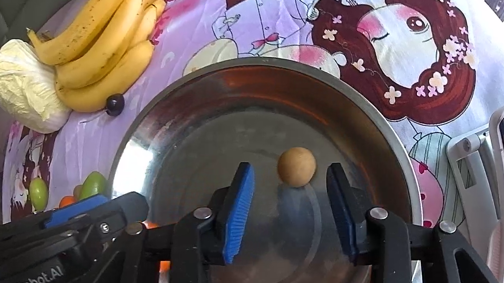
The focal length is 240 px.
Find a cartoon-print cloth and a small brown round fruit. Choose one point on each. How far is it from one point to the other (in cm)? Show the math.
Cartoon-print cloth: pixel (356, 3), depth ≈ 21.0 cm
Small brown round fruit: pixel (297, 164), depth ≈ 14.6 cm
Offset across the image ≈ 15.2 cm
Depth offset = 21.0 − 14.6 = 6.4 cm
Straight-line distance = √(offset across the image² + depth offset²) = √(15.2² + 6.4²) = 16.5 cm
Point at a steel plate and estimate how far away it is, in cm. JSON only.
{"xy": [290, 280], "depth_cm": 12.9}
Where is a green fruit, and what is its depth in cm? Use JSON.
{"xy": [94, 185], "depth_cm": 16.5}
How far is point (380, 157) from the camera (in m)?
0.134
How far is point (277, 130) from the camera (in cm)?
17.6
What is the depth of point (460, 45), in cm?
16.7
